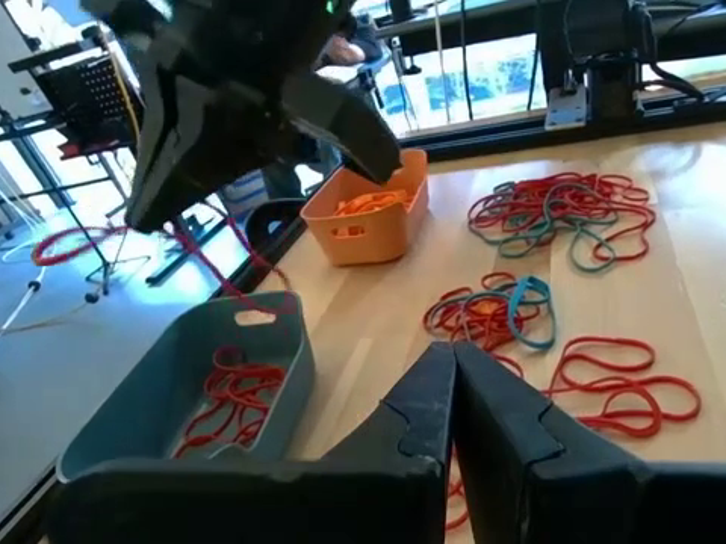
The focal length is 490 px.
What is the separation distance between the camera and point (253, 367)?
0.384 m

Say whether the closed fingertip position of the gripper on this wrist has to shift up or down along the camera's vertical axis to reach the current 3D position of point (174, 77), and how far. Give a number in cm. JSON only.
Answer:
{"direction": "up", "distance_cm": 10.7}

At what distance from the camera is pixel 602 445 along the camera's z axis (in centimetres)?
5.9

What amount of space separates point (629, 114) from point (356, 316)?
0.431 meters

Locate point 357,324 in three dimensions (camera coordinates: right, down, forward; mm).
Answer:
(-3, 43, 402)

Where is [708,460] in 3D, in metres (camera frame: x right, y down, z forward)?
(0.165, 0.090, 0.216)

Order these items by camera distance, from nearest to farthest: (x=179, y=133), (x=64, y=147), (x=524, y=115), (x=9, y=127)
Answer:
(x=179, y=133)
(x=524, y=115)
(x=64, y=147)
(x=9, y=127)

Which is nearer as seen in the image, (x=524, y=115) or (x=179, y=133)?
(x=179, y=133)

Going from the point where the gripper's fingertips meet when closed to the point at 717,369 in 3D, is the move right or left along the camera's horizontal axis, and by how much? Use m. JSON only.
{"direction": "right", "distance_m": 0.179}

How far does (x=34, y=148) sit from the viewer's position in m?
3.588

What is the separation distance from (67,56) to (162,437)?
2.325 m

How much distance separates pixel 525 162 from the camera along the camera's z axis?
0.585 meters

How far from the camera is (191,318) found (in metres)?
0.383

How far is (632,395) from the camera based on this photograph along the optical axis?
260 millimetres

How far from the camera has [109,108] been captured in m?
2.132

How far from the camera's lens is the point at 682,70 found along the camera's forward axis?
0.673m

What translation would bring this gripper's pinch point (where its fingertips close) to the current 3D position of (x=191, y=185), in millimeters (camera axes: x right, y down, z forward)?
(-101, -61, 132)

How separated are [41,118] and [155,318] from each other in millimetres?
1075

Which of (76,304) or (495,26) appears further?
(76,304)

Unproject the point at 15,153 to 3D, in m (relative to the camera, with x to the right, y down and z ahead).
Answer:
(-2.465, -0.847, 3.722)

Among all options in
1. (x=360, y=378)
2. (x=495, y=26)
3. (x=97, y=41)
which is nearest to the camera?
(x=360, y=378)

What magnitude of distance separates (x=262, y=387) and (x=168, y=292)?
2348 mm

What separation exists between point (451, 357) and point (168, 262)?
3005mm

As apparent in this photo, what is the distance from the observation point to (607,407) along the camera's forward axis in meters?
0.259

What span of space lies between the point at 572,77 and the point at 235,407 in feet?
1.935

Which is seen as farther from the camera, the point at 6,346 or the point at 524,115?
the point at 6,346

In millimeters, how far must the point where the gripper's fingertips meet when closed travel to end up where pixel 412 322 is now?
275
